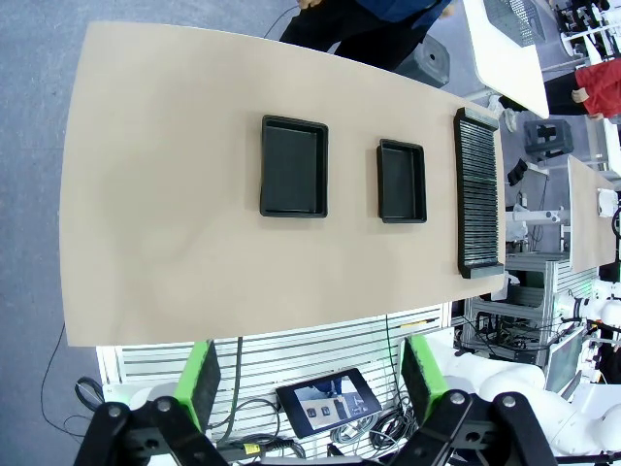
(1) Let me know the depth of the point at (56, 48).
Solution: 105.9 centimeters.
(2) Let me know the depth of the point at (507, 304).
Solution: 185.2 centimeters.
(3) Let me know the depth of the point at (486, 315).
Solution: 211.5 centimeters.
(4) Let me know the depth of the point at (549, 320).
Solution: 154.1 centimeters.
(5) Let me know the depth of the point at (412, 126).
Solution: 83.1 centimeters.
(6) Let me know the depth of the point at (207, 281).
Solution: 60.4 centimeters.
